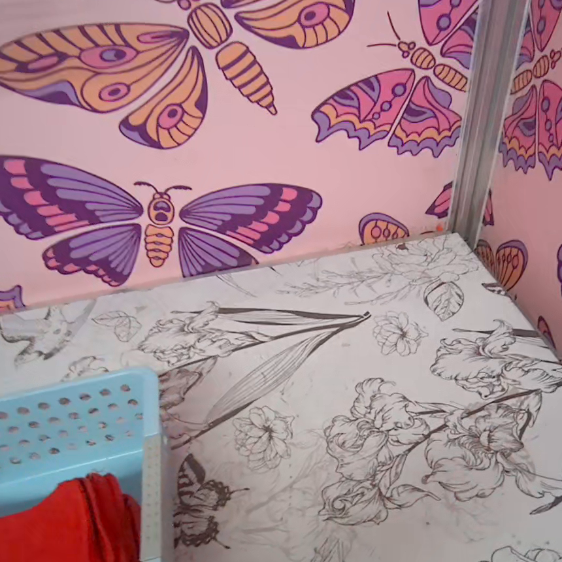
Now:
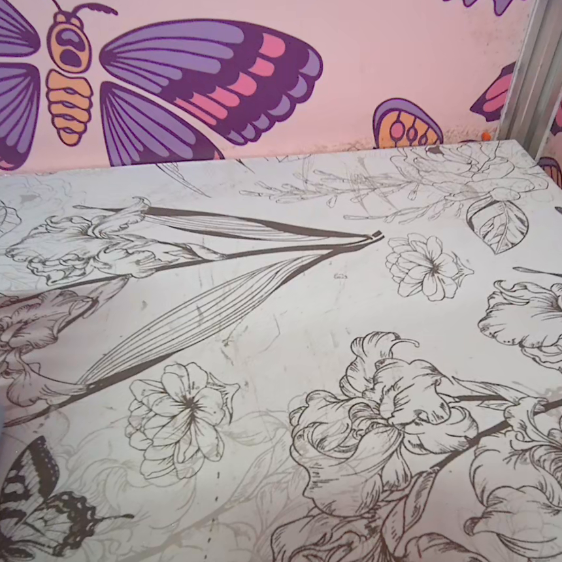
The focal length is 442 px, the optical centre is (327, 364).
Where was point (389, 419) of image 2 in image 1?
[379, 428]
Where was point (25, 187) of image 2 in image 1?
[136, 301]
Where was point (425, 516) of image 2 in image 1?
[401, 476]
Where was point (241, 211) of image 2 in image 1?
[278, 305]
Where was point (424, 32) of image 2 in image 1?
[388, 173]
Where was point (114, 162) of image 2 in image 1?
[185, 274]
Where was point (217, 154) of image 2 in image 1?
[254, 261]
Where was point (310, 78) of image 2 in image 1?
[314, 208]
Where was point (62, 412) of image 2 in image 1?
[198, 439]
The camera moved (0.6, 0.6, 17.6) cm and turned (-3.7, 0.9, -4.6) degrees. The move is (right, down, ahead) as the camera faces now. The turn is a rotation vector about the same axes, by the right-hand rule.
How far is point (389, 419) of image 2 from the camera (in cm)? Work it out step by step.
Match in image 1: (379, 428)
Lens distortion: small
Corrected for the turn = (379, 428) rotated by (3.7, -0.9, 4.6) degrees = (368, 403)
Parallax in x = 368 - 389 = -21 px
Pixels from centre = 368 - 327 = 41 px
Depth = (focal length × move right - pixels from centre × move ahead) / parallax = (442 × 0.6 - 41 × 17.6) / (-21) = (265.2 - 721.6) / (-21) = -456.4 / (-21) = 21.7 cm
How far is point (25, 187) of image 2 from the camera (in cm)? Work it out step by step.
Match in image 1: (136, 301)
Lens distortion: small, but non-square pixels can throw off triangulation
Depth ≈ 34.3 cm
